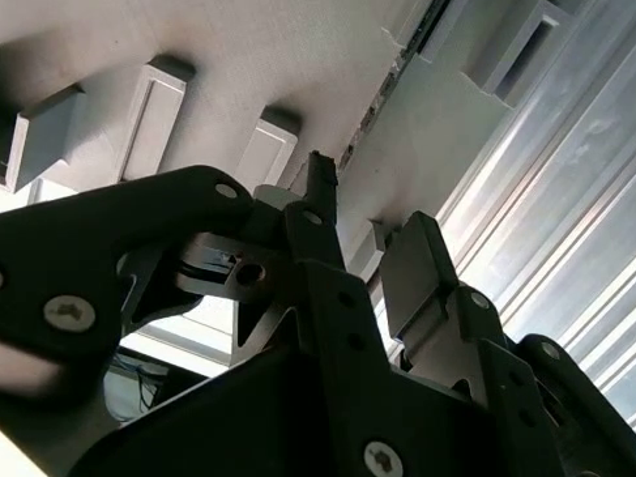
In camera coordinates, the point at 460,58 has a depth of 0.202 meters.
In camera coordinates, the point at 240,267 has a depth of 0.111 meters.
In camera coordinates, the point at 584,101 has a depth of 0.213 meters.
